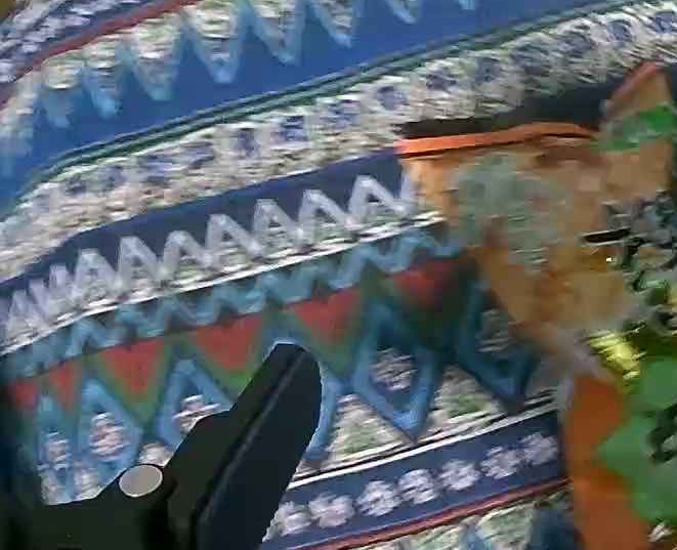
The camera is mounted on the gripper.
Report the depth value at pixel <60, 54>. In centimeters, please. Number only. 23.4
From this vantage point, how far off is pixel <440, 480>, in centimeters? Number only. 19.8
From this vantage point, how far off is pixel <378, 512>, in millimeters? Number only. 199
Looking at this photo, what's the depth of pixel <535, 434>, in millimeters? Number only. 195
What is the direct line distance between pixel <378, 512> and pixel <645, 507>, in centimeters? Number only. 8.6
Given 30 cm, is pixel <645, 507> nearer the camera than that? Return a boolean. true
